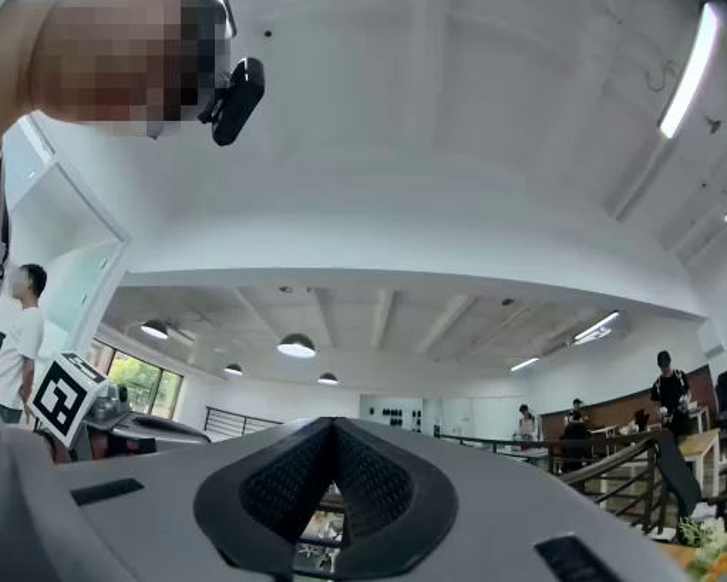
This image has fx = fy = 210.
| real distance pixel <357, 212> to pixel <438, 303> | 12.2 ft |
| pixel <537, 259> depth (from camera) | 4.9 ft |
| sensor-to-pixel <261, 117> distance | 6.0 ft |
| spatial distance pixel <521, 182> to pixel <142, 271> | 13.4 ft |
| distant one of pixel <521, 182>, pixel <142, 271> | pixel <521, 182> |
